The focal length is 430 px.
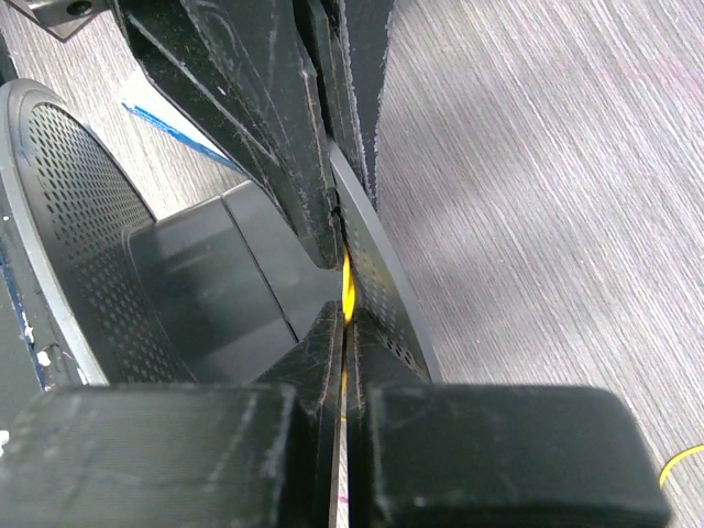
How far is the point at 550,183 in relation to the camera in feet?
0.909

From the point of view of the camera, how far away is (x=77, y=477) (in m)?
0.030

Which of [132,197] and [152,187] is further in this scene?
[152,187]

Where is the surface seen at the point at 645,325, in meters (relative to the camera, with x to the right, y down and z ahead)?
(0.180, 0.038, 0.263)

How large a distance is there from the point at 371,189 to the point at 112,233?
0.087 metres

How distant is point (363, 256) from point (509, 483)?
8.6 cm

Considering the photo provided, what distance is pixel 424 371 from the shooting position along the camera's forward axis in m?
0.114

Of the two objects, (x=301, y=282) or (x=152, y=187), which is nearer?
(x=301, y=282)

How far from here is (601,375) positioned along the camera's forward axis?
0.263 meters

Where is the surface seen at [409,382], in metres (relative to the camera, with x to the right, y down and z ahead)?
(0.011, 0.023, 0.084)

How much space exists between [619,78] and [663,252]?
0.115 metres

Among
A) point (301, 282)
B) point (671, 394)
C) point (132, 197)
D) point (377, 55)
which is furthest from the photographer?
point (671, 394)

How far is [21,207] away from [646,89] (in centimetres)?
33.2

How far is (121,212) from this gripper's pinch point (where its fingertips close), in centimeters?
9.3

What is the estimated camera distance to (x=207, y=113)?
123mm

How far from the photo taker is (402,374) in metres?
0.088

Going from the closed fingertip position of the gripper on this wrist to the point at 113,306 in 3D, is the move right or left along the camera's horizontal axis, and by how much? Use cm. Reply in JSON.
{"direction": "left", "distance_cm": 6.2}

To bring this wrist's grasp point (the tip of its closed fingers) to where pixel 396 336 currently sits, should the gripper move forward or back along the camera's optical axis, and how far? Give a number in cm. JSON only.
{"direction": "back", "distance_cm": 3.0}

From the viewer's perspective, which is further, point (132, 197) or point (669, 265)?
point (669, 265)

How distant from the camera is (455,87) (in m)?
0.290

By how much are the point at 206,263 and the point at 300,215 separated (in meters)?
0.057

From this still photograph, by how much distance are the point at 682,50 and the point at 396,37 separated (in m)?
0.183

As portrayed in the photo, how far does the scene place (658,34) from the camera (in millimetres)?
275

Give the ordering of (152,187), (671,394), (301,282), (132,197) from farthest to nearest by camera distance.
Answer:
(152,187), (671,394), (132,197), (301,282)

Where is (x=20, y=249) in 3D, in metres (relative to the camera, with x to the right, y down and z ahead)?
(-0.252, -0.011, 0.323)

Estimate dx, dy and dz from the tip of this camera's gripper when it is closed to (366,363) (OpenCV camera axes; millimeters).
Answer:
(6, 4, -56)

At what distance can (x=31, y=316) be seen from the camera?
317mm
